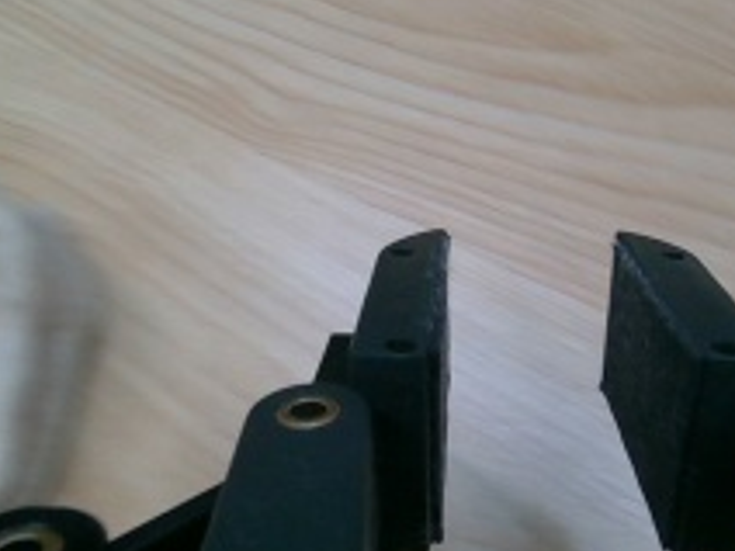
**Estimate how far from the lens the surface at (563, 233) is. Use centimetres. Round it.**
Around 16 centimetres.

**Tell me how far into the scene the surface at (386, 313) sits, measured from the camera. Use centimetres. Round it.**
Around 8 centimetres.

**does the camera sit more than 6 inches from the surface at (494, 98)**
Yes.

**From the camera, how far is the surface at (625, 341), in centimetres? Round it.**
Around 9 centimetres.

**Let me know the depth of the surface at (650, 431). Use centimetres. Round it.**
Around 8 centimetres.

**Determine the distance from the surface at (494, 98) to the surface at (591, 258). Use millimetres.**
Around 54 millimetres.

